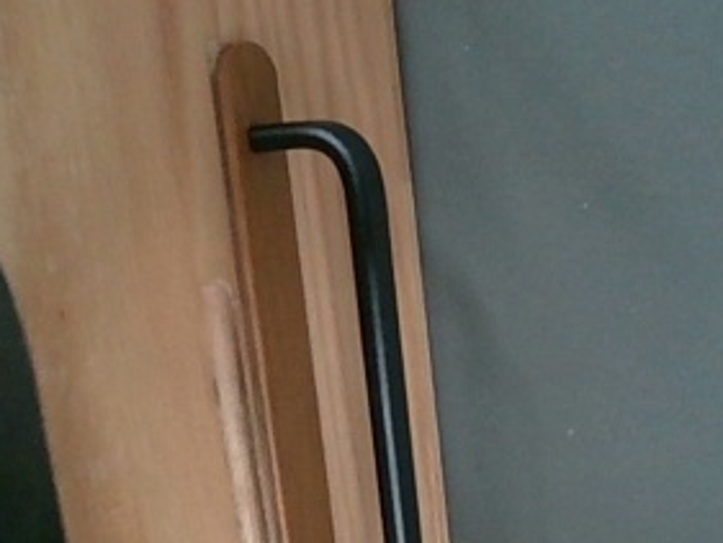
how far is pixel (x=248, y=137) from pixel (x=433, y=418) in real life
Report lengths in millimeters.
~179 millimeters.

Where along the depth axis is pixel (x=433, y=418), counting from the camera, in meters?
~0.403 meters.

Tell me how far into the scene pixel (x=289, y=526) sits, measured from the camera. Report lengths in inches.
~10.7 inches.

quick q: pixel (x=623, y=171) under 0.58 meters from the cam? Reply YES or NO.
YES.

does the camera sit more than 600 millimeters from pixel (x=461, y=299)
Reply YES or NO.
NO.

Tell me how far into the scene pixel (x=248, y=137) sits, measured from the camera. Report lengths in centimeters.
~26.3 centimeters.

